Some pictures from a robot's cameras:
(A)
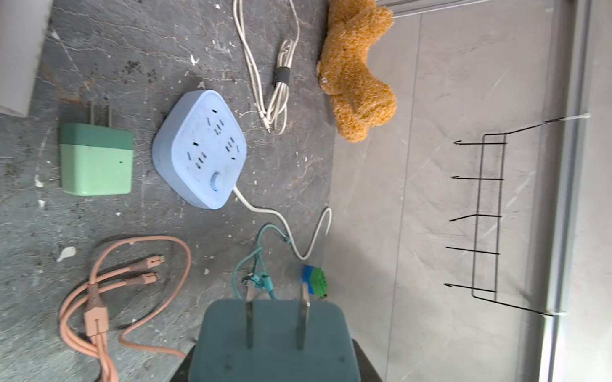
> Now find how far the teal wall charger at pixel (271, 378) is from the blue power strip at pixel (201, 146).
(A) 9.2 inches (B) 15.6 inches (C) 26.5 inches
(A)
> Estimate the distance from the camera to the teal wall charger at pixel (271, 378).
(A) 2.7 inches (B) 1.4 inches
(A)
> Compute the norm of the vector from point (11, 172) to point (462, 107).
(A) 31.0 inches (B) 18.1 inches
(A)
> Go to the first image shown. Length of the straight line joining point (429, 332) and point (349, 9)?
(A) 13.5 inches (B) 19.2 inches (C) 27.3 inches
(C)
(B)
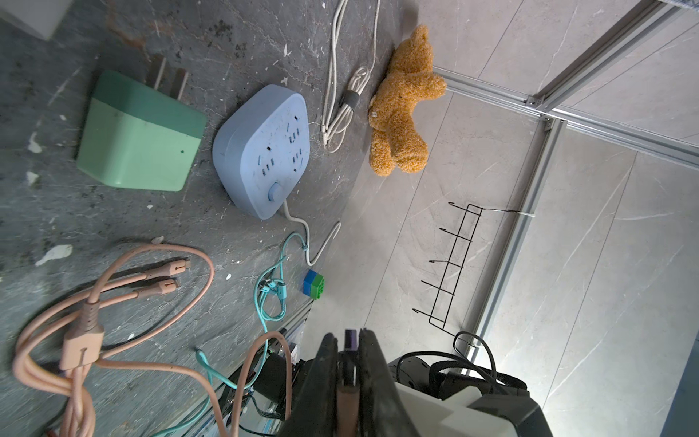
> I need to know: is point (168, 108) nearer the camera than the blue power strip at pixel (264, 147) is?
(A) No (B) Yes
(B)
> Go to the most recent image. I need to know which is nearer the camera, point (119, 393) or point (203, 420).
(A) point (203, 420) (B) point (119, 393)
(B)
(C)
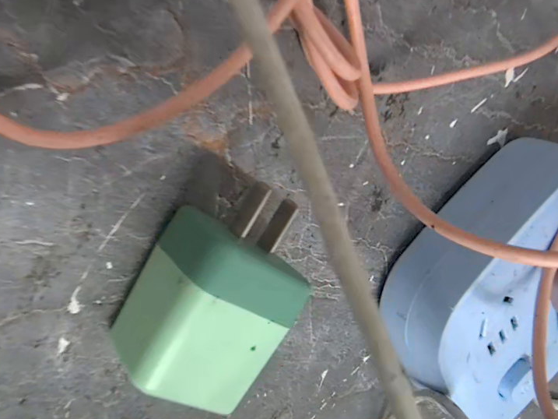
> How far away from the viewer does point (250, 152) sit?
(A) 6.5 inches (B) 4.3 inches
(A)
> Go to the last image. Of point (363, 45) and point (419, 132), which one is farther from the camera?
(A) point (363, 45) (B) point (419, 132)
(B)
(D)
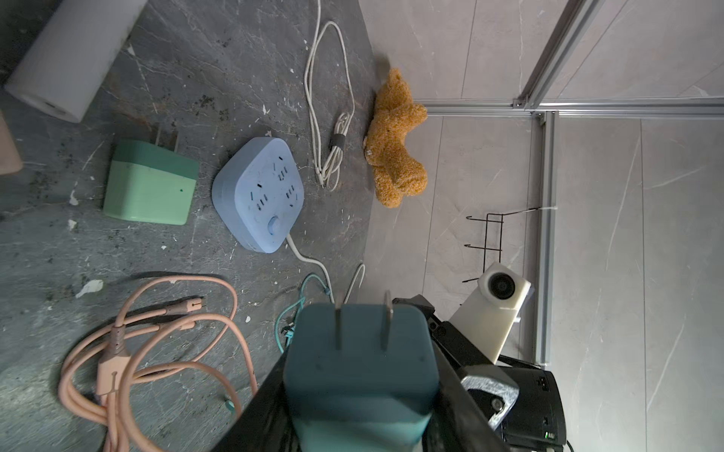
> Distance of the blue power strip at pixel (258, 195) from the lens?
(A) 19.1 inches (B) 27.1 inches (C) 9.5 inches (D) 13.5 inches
(C)
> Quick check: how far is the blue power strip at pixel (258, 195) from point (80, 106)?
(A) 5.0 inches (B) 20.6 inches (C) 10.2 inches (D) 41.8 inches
(A)
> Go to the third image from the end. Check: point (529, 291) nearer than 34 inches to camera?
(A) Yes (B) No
(A)
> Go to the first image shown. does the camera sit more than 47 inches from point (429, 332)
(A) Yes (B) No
(B)
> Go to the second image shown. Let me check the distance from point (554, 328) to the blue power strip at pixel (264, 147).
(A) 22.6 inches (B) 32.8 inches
(B)
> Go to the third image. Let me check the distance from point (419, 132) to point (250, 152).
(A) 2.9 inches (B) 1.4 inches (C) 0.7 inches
(A)
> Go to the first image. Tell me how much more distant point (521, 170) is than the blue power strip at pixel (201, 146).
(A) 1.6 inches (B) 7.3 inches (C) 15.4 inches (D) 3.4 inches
(C)
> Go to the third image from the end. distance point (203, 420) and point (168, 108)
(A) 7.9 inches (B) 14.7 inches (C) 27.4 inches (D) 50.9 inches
(B)
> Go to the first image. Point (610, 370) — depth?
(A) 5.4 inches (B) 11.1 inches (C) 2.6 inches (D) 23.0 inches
(D)
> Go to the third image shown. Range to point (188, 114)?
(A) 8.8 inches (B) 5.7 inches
(B)
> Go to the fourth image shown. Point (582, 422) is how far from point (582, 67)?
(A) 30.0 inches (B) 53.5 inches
(A)
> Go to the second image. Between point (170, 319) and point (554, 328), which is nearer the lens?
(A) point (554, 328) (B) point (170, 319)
(B)
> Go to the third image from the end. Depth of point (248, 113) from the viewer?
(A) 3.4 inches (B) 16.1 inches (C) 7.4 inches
(C)
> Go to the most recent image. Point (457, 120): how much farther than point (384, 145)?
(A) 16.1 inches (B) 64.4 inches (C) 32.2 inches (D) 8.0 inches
(D)
